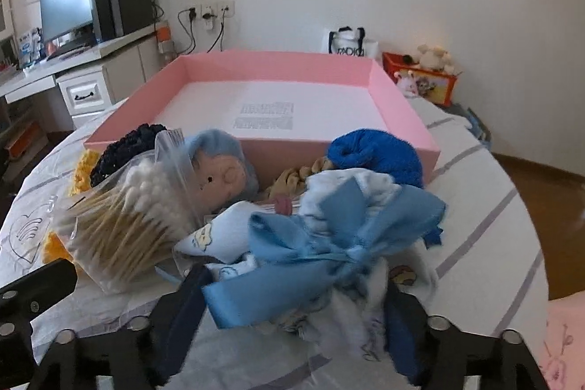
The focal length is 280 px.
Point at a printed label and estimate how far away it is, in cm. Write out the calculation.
Pixel: (266, 114)
Edge pixels: (237, 116), (293, 116)
Size in the image = 293 − 237 = 56 px
Physical size ≈ 6.8 cm
Distance from the camera = focal length × physical size / size in the image = 280 × 6.8 / 56 = 34.0 cm
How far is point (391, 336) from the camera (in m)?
0.083
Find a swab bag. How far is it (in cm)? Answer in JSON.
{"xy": [130, 223], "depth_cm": 13.2}
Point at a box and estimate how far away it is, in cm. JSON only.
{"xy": [406, 108], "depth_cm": 25.3}
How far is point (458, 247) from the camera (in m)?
0.182
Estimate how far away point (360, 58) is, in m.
0.370
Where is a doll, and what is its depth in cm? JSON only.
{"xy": [219, 174], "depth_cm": 17.0}
